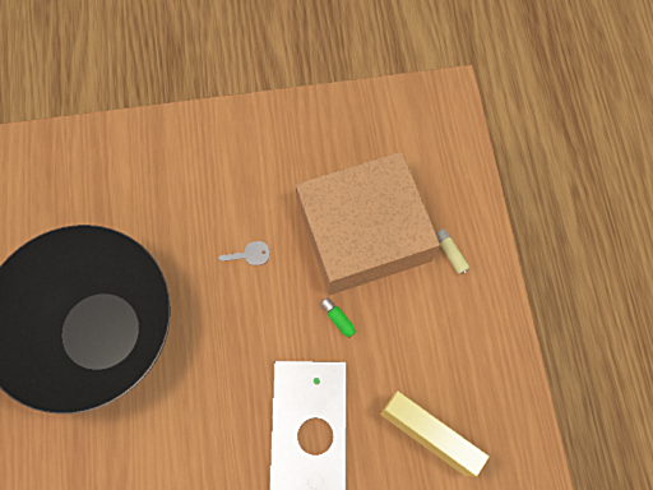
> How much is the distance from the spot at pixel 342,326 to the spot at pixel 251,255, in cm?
12cm.
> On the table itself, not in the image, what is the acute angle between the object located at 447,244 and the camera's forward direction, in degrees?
30°.
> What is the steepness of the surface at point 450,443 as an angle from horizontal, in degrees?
0°.
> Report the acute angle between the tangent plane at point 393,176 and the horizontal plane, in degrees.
0°.
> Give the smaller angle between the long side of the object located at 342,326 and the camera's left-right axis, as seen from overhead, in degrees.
52°.
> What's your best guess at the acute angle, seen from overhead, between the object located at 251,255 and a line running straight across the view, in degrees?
8°.
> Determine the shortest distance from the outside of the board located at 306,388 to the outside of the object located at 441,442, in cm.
3cm.
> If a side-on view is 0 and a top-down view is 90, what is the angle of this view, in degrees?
72°.
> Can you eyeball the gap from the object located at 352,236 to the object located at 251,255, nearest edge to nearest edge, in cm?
5cm.
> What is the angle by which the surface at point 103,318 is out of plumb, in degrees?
90°.
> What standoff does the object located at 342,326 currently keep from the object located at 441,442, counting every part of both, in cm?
7cm.
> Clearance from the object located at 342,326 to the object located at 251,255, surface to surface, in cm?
7cm.
